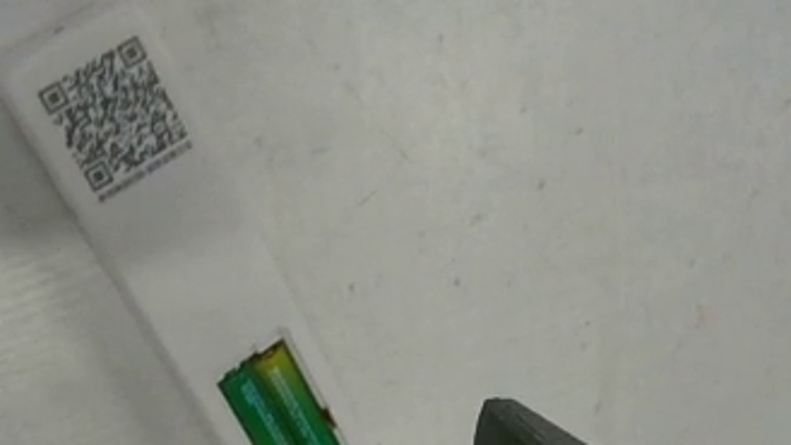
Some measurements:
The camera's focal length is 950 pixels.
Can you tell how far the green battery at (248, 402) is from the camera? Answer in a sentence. The green battery at (248, 402) sits about 245 millimeters away.
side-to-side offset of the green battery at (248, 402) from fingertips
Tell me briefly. About 2 millimeters to the right, I think.
